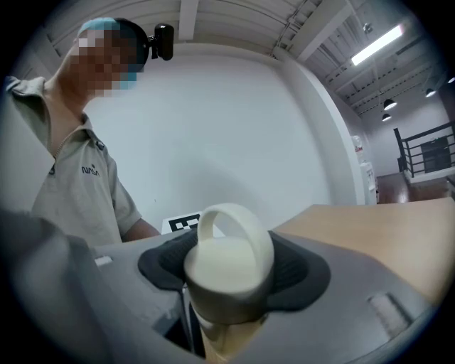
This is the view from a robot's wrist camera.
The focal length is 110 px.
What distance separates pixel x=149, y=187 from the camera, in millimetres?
501 mm

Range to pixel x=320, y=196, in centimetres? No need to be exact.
87 cm

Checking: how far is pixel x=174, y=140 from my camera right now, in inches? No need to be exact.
23 in

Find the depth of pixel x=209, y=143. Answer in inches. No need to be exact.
25 in

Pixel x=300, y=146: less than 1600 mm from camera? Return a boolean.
true

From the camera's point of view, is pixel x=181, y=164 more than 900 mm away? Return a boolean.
false

